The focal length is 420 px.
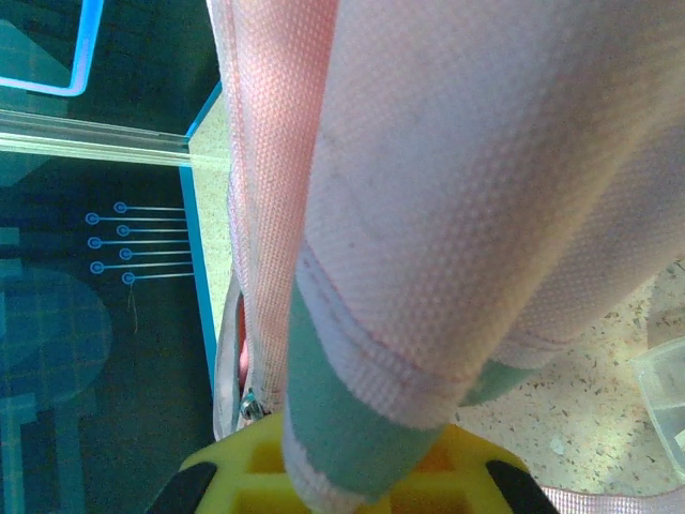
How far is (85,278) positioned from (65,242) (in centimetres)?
5.7

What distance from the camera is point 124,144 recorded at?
633mm

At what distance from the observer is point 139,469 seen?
558mm

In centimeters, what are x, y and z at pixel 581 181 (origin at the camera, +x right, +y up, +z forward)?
(2.4, 0.8, 4.3)

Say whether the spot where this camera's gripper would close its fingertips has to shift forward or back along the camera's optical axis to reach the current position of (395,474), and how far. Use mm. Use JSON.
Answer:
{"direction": "back", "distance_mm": 38}

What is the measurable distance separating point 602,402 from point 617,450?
2.3 cm

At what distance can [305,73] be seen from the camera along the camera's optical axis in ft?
0.23

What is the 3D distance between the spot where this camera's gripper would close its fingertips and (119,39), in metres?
0.55

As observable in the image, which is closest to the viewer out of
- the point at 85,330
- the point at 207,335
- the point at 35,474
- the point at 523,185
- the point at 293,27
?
the point at 523,185

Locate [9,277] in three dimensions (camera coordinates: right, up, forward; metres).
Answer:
(-0.428, -0.021, 0.529)

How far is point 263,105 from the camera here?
0.241 feet

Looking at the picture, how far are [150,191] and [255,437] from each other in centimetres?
67.8

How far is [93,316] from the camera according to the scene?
57.3 centimetres

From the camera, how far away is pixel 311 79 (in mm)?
69

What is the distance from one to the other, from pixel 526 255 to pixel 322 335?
2.6 cm

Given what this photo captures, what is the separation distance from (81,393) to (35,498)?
121 millimetres

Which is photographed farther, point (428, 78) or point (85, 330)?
point (85, 330)

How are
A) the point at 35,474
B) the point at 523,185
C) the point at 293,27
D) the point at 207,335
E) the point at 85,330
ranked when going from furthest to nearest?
the point at 207,335 > the point at 85,330 > the point at 35,474 > the point at 293,27 > the point at 523,185

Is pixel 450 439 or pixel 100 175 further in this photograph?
pixel 100 175

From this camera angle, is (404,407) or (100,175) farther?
(100,175)

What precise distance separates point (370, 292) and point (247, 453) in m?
0.04

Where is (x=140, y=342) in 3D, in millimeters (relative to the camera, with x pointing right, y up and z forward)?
(-293, -117, 601)

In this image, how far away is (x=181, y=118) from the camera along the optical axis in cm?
65.2

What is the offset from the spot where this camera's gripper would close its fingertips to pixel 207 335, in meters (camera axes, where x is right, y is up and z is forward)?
(-0.210, -0.079, 0.545)

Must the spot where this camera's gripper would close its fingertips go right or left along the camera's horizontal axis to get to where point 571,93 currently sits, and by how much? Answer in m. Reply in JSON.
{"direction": "right", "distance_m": 0.020}

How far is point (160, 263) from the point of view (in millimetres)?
645

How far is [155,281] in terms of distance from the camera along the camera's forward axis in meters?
0.63
